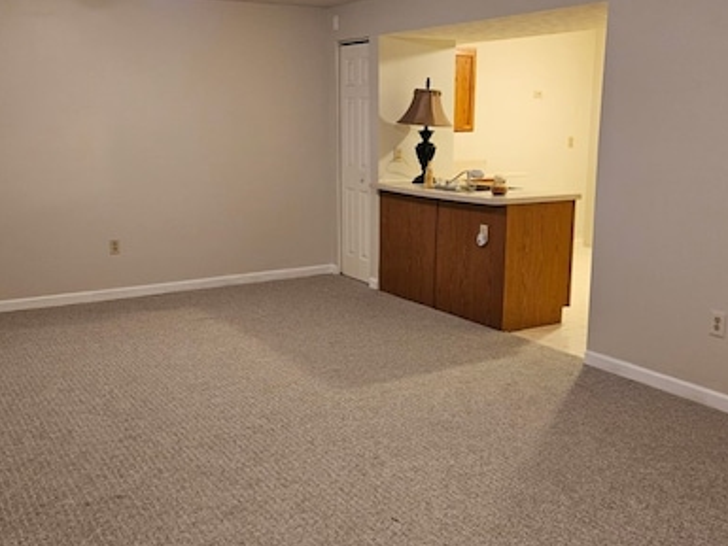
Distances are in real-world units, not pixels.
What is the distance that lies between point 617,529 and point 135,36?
459 centimetres

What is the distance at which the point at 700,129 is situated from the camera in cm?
353

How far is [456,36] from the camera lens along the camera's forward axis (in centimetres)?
545

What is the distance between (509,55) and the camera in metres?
7.31

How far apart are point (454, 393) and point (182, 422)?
1298 millimetres

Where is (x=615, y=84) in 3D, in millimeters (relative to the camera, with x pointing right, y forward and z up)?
(1287, 3900, 969)

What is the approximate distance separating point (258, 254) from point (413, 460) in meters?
3.50

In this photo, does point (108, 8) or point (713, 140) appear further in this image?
point (108, 8)

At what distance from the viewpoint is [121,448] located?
3137 mm

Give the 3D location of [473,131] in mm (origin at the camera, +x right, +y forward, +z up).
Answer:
(1037, 7210, 1343)

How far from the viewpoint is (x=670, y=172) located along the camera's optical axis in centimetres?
369

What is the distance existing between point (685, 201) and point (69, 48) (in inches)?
161

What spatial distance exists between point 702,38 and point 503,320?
203 centimetres

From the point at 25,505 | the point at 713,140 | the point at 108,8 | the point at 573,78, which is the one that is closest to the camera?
the point at 25,505

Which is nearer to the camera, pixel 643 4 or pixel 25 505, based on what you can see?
pixel 25 505

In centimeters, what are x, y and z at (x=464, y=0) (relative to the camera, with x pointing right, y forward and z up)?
(63, 478, 172)

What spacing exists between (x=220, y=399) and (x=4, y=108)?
2811 millimetres

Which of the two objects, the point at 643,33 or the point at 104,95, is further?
the point at 104,95

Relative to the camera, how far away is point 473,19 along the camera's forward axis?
4.73 metres

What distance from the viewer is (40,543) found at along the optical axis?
245cm

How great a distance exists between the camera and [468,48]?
698 centimetres

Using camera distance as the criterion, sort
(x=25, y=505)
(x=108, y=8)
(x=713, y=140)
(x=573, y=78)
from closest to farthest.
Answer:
(x=25, y=505), (x=713, y=140), (x=108, y=8), (x=573, y=78)

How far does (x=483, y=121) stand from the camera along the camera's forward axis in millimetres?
7302
